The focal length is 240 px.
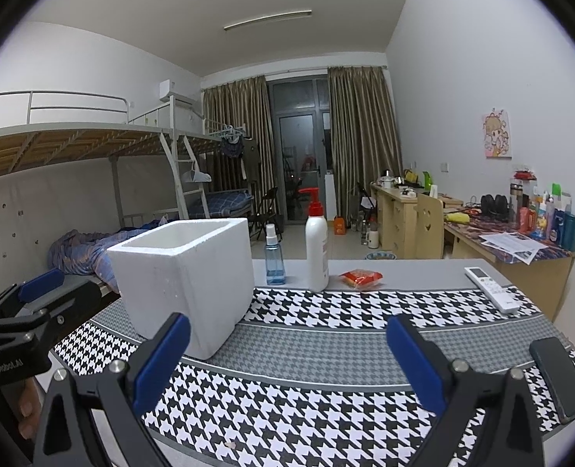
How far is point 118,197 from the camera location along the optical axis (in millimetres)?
2248

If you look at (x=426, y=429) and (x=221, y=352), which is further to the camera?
(x=221, y=352)

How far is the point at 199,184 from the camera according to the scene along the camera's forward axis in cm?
220.9

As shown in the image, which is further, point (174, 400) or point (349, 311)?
point (349, 311)

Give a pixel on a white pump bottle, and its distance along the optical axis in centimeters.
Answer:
[317,250], 43.8 centimeters

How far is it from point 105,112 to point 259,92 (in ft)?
8.545

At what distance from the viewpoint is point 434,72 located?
5.343ft

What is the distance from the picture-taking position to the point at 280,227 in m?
3.757

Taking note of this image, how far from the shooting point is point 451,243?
98.3cm

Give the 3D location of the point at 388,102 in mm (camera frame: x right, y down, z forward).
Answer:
(1661, -2194, 3252)

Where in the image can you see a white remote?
[491, 287]

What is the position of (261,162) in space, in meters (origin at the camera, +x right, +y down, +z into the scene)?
(-0.442, -1.209, 3.938)

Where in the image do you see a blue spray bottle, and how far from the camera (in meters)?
[274,260], 0.499 meters

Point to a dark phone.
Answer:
(559, 377)

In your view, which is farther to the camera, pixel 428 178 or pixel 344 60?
pixel 344 60

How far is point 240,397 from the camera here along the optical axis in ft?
0.737

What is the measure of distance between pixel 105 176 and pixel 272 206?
2469 mm

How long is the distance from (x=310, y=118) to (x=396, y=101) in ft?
4.986

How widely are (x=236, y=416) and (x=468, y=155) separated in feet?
6.811

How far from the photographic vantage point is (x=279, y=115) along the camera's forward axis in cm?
386.8

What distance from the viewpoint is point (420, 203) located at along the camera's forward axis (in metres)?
1.192
